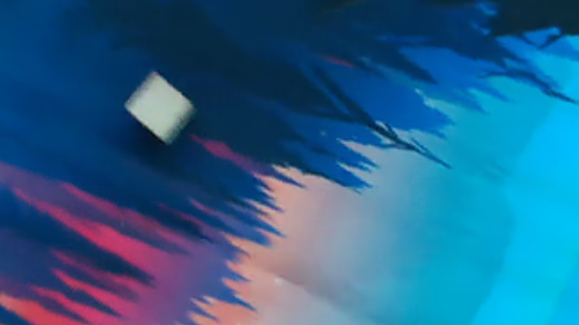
Estimate how far point <106, 78> lies from point <45, 259> in the physical scene.
Approximately 9.7 centimetres
Distance, point <452, 209> to point <418, 279>?
Approximately 4.0 centimetres
Estimate how far from the lens point <106, 78> is.
Approximately 41.1 centimetres
depth from camera for point <432, 304>
Approximately 42.0 centimetres
How distant is point <432, 304> from point <391, 302>?
Approximately 2.2 centimetres
What's the depth of point <452, 209> in this frame?
Approximately 42.4 centimetres
